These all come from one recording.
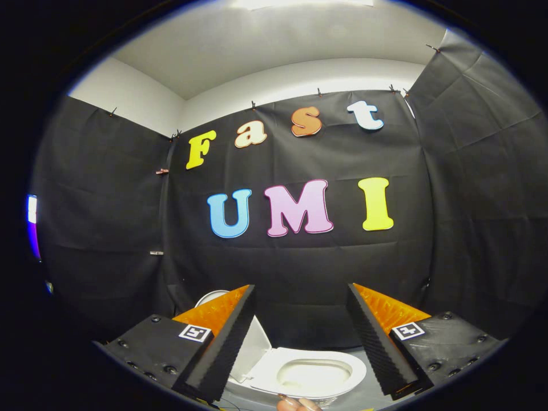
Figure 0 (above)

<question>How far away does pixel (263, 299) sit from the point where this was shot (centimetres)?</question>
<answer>about 97.8 cm</answer>
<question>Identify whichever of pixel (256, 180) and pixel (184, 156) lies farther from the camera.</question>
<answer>pixel (184, 156)</answer>
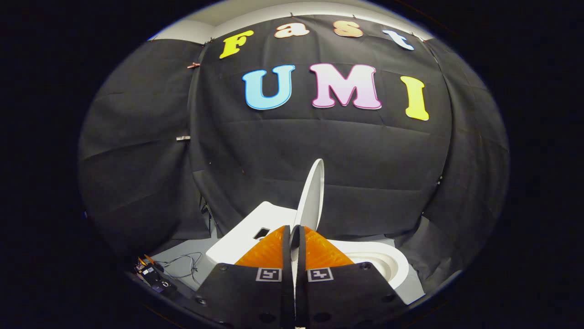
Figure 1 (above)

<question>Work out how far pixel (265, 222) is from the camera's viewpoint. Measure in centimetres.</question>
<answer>about 54.2 cm</answer>
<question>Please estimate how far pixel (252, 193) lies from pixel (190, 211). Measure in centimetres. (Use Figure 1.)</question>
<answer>about 66.9 cm</answer>
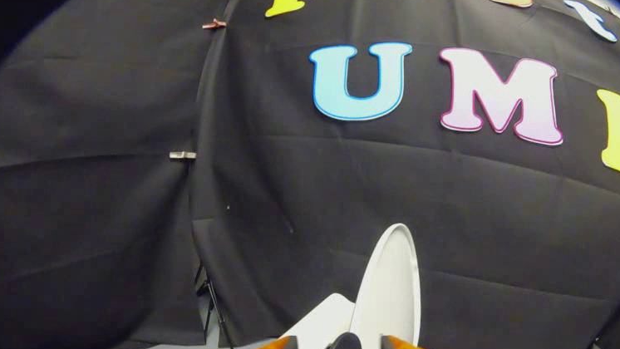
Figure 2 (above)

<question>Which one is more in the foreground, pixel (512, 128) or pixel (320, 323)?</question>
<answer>pixel (320, 323)</answer>
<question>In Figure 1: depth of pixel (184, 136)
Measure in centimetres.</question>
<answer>about 82.8 cm</answer>
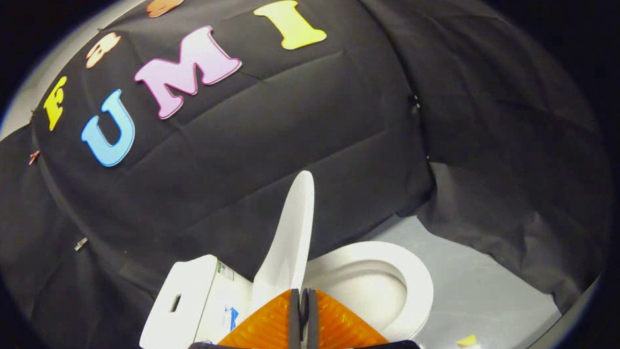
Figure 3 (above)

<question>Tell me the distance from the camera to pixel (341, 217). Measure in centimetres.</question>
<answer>about 94.2 cm</answer>
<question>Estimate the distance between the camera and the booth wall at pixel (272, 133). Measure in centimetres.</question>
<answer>about 72.9 cm</answer>
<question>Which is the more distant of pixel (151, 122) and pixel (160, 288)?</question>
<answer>pixel (160, 288)</answer>
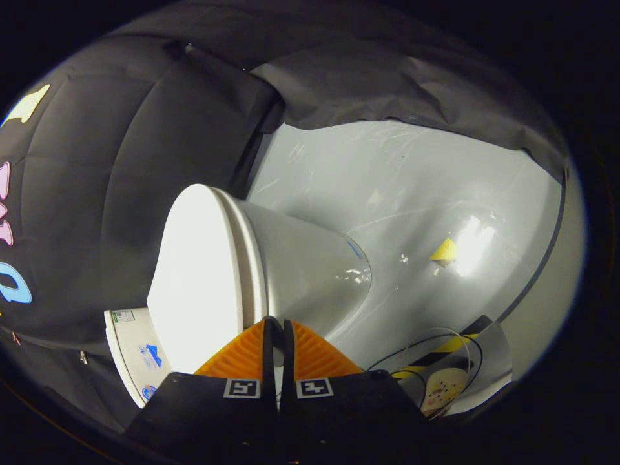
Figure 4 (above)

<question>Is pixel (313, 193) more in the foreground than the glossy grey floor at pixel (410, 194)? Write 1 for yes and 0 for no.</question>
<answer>0</answer>
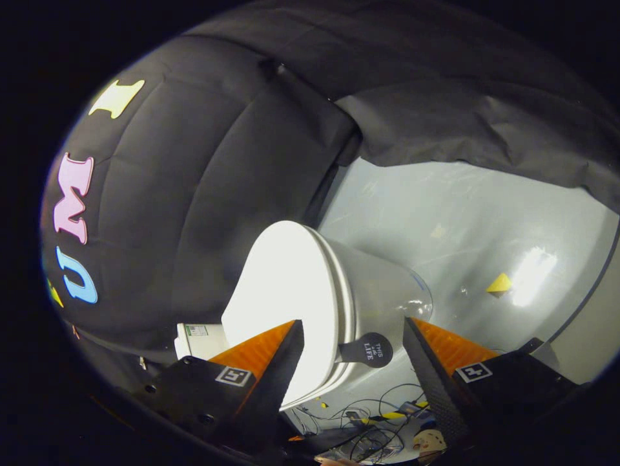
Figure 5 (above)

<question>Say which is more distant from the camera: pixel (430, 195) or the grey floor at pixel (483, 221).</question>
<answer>pixel (430, 195)</answer>
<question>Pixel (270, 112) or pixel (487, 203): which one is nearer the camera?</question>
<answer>pixel (487, 203)</answer>
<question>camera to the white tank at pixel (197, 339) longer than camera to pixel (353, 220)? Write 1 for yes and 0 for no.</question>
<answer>0</answer>
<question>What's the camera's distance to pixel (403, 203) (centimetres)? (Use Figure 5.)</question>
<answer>about 70.9 cm</answer>
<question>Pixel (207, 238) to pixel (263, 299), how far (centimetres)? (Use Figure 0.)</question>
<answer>about 57.7 cm</answer>
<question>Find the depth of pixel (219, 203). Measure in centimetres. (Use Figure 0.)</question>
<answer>about 116.0 cm</answer>
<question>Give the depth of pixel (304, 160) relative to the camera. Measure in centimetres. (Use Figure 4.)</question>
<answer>about 79.2 cm</answer>
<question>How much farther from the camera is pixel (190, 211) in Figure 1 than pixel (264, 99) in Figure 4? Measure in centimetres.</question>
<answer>24.7 cm</answer>
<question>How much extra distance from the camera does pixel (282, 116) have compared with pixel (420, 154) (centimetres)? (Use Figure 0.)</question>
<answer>about 36.9 cm</answer>
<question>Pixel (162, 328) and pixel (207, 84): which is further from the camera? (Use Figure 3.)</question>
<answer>pixel (207, 84)</answer>
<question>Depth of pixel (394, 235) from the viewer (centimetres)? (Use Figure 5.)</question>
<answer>about 69.9 cm</answer>
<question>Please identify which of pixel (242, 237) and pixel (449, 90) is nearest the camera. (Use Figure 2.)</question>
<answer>pixel (449, 90)</answer>
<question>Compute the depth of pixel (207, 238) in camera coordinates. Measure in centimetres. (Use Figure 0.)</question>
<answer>about 116.1 cm</answer>
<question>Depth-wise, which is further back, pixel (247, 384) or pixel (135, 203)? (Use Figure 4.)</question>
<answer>pixel (135, 203)</answer>
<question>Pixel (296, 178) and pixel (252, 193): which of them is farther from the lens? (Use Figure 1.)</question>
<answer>pixel (252, 193)</answer>
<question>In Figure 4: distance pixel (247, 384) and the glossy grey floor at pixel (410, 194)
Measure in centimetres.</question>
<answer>about 57.9 cm</answer>
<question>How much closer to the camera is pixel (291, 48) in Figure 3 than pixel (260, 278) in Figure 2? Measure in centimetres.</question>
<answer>46.4 cm</answer>
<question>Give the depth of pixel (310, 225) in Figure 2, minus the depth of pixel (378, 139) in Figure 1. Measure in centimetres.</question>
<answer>24.5 cm</answer>
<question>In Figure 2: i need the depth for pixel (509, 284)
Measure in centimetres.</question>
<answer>about 57.5 cm</answer>
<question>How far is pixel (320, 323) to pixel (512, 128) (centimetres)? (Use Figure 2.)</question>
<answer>about 75.8 cm</answer>
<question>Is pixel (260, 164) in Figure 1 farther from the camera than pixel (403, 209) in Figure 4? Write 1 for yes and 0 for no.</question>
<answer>1</answer>
